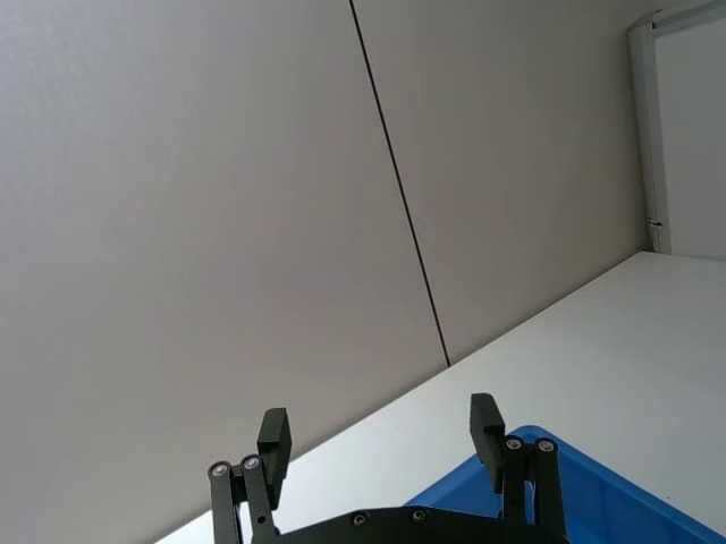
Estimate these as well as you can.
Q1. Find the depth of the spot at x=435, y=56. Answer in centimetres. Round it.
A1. 53

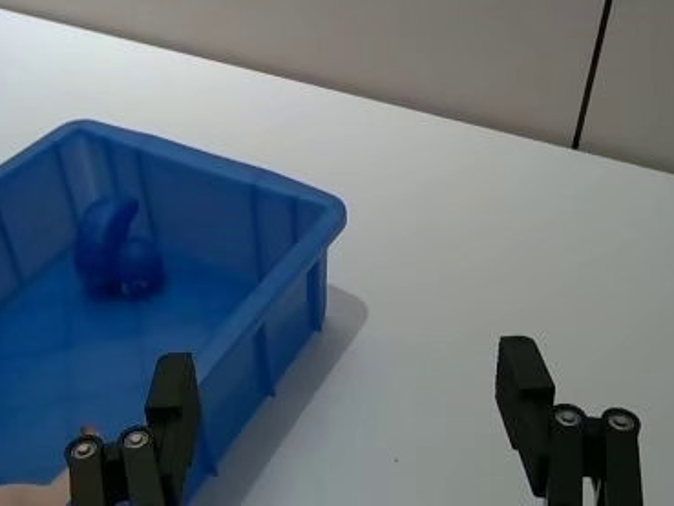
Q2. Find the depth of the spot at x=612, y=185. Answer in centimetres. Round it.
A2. 48

